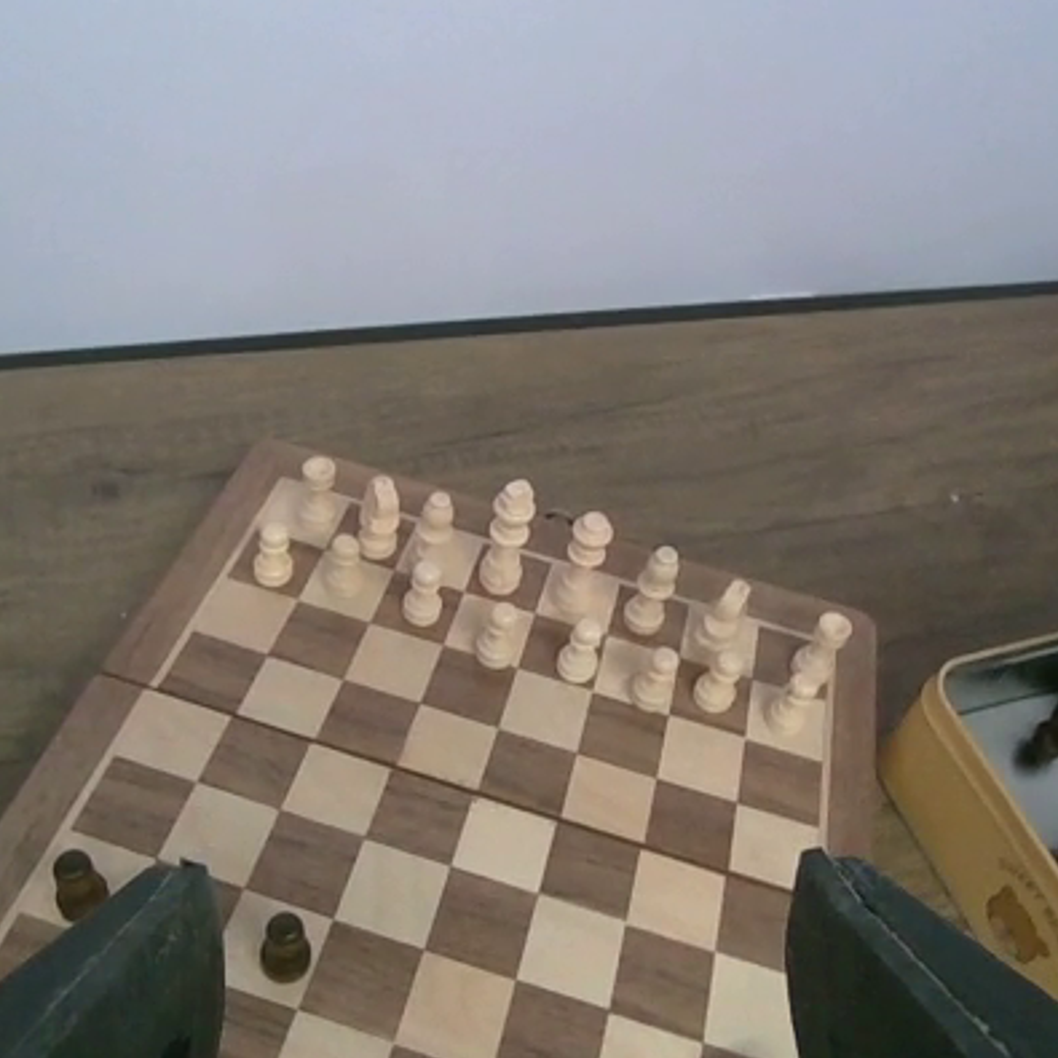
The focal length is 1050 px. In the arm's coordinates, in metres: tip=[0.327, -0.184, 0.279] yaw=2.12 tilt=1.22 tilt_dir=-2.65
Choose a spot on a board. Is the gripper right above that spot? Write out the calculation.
Board: pixel (534, 869)
Spot straight below the gripper: below the picture
Error right in the picture ≈ 0.046 m
Error up in the picture ≈ 0.129 m
Picture right, in the arm's axes = (cos(yaw), sin(yaw)) = (cos(2.12), sin(2.12)) = (-0.522, 0.853)
Picture up, in the arm's axes = (-sin(yaw), cos(yaw)) = (-0.853, -0.522)
Move = error right × picture right + error up × picture up = 0.046 × (-0.522, 0.853) + 0.129 × (-0.853, -0.522) = (-0.134, -0.028) m
Target = tip + move = (0.327, -0.184) + (-0.134, -0.028) = (0.193, -0.212) m
Distance to move = √((-0.134)² + (-0.028)²) = 0.137 m
Lined up (within 0.02 m)? 0.137 ≥ 0.02, so no
